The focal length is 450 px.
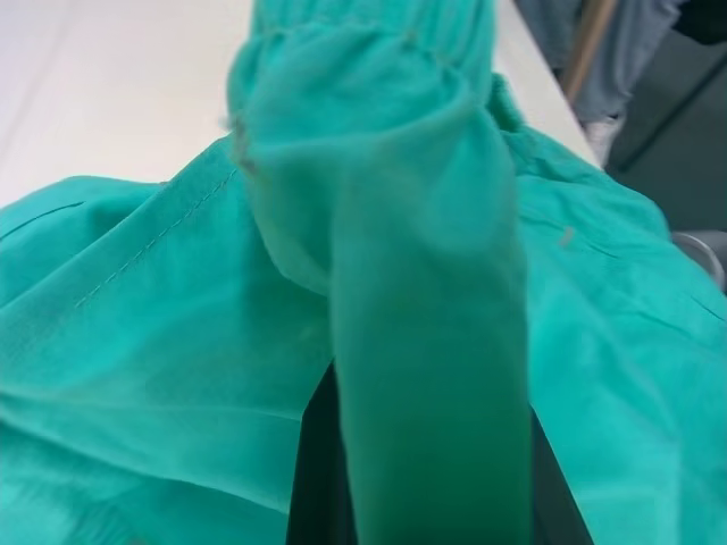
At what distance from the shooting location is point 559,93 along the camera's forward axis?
29.3 cm

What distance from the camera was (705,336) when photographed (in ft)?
0.494

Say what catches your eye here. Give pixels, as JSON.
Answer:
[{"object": "cloth", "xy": [432, 341]}]

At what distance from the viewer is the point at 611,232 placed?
0.584 ft

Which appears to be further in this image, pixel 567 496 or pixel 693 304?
pixel 693 304

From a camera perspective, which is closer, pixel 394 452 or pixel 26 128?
pixel 394 452

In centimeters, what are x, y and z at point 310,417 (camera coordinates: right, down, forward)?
(-0.8, 2.2, 7.0)

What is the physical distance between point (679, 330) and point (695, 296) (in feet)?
0.075

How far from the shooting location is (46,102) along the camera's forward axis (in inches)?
12.28

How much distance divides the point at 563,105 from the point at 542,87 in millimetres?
22

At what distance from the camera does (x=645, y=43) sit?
94.8 cm

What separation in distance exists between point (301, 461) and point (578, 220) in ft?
0.518

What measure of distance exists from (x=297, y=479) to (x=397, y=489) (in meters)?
0.014

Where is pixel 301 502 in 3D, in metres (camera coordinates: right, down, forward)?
(-0.008, 0.030, 0.060)

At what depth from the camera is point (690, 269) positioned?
0.564 feet

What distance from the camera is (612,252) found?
0.565ft

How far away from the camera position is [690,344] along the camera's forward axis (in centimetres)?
14.6
